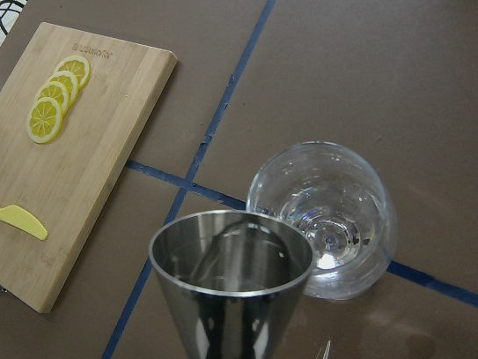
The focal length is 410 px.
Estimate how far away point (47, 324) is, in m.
0.446
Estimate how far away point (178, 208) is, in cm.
43.4
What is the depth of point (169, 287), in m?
0.167
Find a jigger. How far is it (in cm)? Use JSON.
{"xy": [234, 268], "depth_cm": 20.1}
